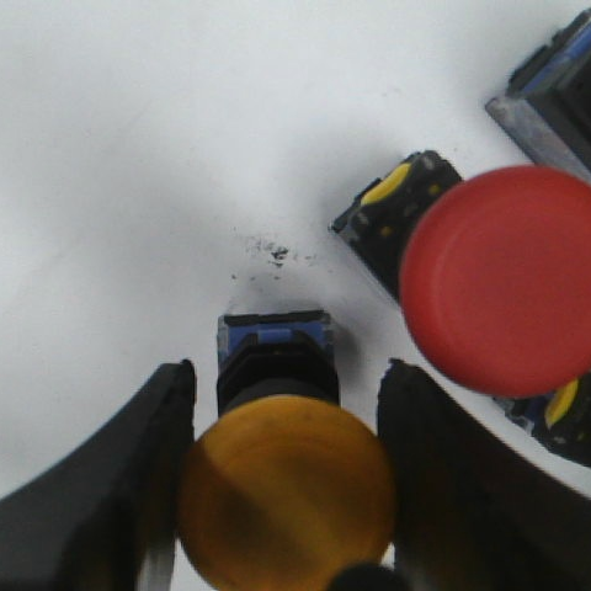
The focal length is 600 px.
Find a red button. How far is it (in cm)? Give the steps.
Location: (518, 267)
Endpoints: (464, 385), (569, 174)
Size in pixels = √((569 − 464)² + (385 − 174)²) = 236 px
Real size ≈ 3.8 cm
Distance = focal length × real size / size in pixels = 600 × 3.8 / 236 = 9.7 cm
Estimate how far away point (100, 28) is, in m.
0.156
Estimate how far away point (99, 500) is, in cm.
7.1
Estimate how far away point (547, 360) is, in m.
0.099
